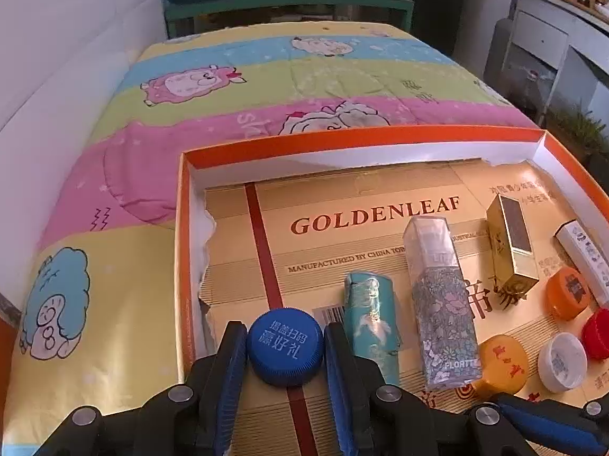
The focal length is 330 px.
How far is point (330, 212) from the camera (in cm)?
18.4
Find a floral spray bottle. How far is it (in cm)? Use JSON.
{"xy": [442, 303], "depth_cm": 12.2}
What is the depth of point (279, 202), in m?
0.190
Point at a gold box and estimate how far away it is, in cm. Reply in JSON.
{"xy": [511, 250], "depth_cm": 13.9}
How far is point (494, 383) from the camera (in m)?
0.107
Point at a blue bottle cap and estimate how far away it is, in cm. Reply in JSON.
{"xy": [286, 346], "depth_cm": 11.7}
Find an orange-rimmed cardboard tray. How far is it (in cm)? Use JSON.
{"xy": [347, 136], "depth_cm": 18.9}
